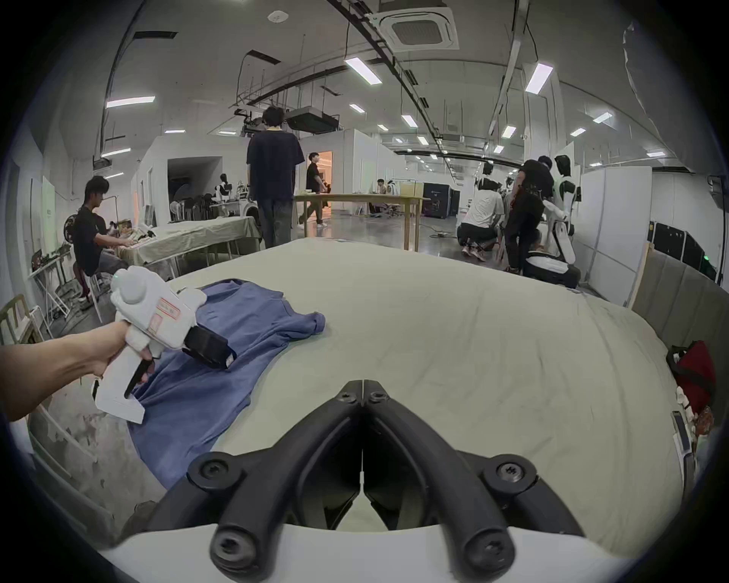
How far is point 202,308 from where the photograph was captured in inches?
17.83

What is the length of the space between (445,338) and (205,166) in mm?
7948

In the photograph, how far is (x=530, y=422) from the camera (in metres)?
0.213

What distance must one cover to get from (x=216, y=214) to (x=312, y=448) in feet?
20.669

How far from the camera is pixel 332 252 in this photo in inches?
39.49

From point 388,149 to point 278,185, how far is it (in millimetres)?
7013

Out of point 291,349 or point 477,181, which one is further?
point 477,181

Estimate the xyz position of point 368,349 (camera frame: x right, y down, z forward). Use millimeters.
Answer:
(7, 104, 379)

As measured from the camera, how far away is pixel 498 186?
2704 mm

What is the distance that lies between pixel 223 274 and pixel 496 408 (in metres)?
0.927

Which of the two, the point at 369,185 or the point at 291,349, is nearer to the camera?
the point at 291,349

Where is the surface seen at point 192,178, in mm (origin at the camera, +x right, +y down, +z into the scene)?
(-5517, -3621, 4800)

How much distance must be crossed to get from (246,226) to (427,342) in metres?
1.921

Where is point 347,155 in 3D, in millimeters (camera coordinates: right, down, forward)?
(-543, -4421, 6092)

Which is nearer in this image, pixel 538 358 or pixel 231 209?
pixel 538 358

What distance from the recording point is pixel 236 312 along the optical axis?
1.467 ft

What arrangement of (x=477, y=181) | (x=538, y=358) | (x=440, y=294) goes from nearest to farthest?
(x=538, y=358)
(x=440, y=294)
(x=477, y=181)

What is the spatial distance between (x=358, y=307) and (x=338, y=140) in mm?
7539

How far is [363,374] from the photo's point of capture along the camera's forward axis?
1.057 feet

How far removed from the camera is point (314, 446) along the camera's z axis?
61 mm

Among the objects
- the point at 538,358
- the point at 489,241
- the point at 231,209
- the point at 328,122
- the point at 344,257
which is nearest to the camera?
the point at 538,358

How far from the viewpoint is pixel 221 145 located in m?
4.756

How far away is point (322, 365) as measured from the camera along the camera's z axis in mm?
336
